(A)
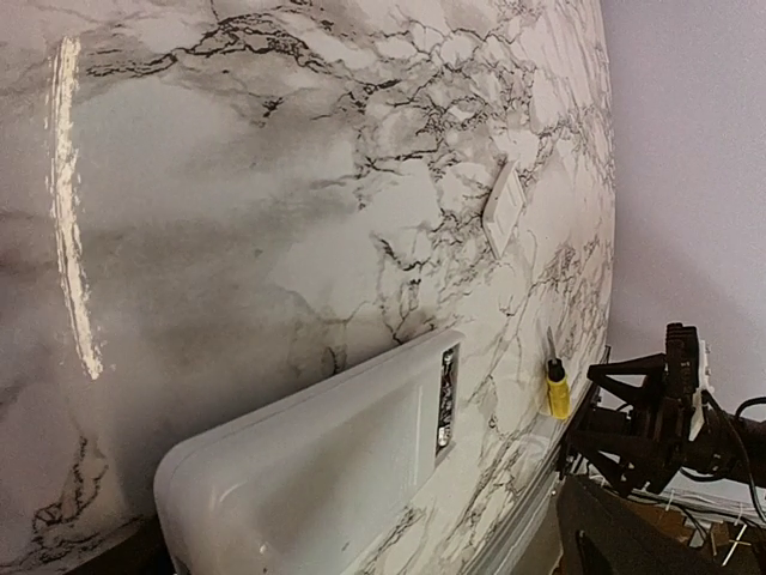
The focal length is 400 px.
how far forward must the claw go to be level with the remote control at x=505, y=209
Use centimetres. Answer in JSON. {"estimate_cm": 14.8}
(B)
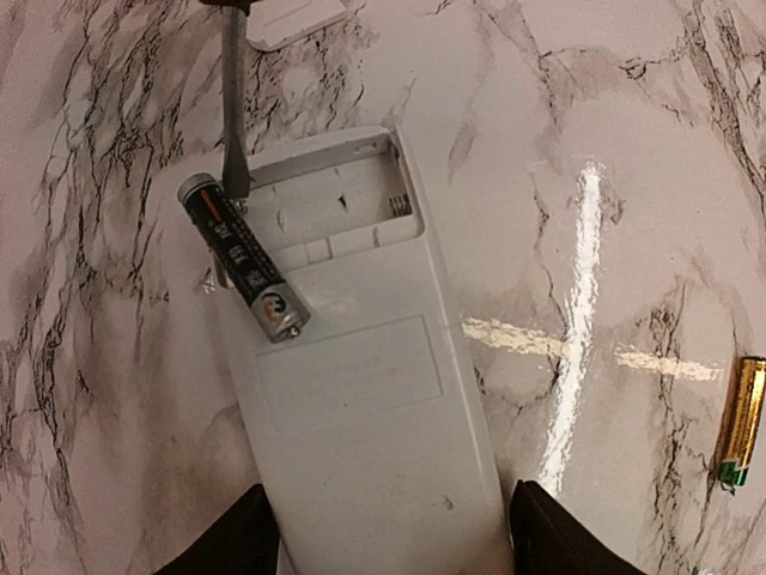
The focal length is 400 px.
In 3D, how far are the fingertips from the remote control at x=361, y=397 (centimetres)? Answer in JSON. {"estimate_cm": 3.4}
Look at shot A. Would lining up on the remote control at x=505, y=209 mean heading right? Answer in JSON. {"estimate": true}
